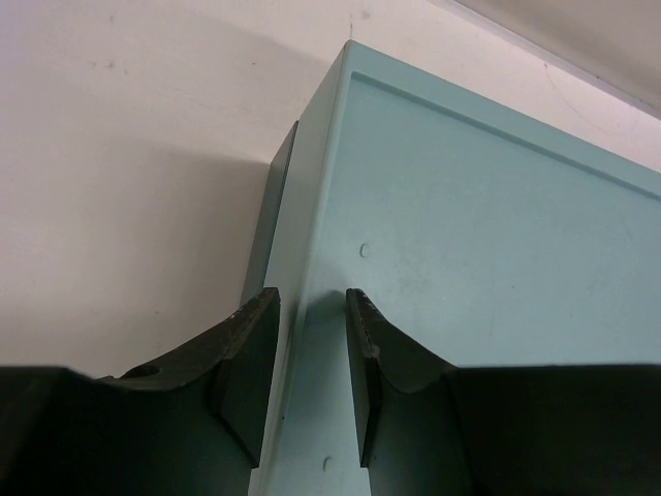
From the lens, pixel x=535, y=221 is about 7.4 inches away.
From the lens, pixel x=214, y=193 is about 11.9 inches away.
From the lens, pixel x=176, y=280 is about 11.2 inches away.
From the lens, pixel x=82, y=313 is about 10.4 inches away.
